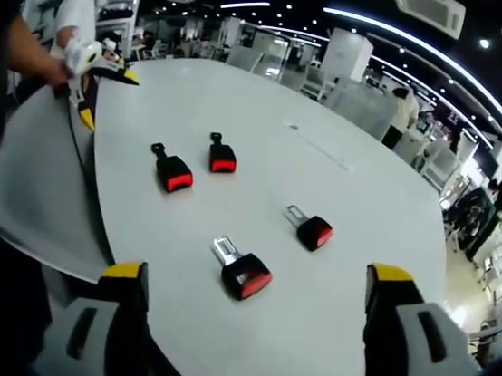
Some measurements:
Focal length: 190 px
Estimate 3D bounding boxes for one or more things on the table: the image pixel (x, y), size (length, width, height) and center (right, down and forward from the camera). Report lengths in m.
black red seat belt buckle: [242, 276], [0.090, 0.049, 0.026], [-0.023, 0.097, 0.223] m
black red seat belt buckle: [313, 232], [0.093, 0.046, 0.030], [0.089, 0.058, 0.302] m

